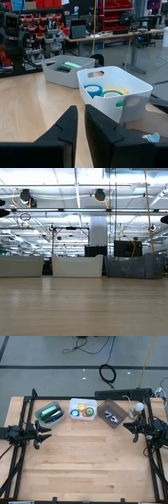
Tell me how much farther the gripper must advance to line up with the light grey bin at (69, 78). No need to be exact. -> The light grey bin at (69, 78): 42 cm.
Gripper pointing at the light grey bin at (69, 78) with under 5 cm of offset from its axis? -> no
